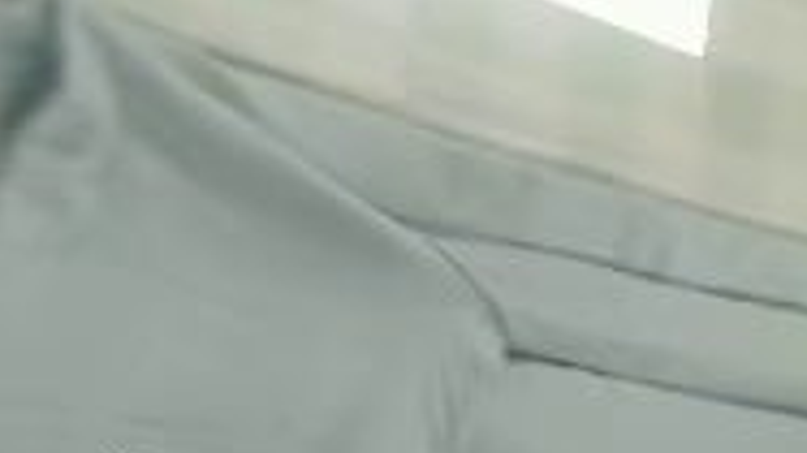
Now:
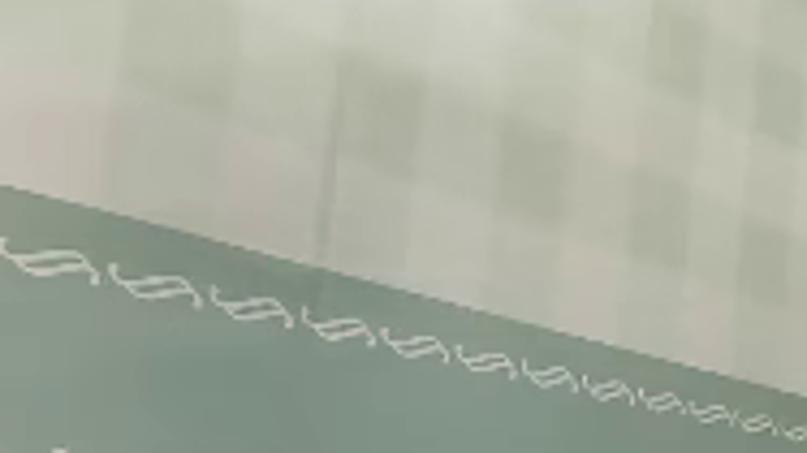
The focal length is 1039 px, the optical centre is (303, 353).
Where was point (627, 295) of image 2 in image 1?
out of view
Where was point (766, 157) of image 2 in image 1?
out of view
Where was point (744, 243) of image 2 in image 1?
out of view
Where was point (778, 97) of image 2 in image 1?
out of view
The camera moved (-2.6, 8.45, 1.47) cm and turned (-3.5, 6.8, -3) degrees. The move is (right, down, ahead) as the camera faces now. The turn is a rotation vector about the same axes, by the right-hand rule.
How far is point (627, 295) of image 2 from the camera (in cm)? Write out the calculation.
Same point in image 1: out of view, so can't triangulate
Depth ≈ 42.8 cm
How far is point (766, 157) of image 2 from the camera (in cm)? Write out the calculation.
Same point in image 1: out of view, so can't triangulate
Depth ≈ 48.3 cm
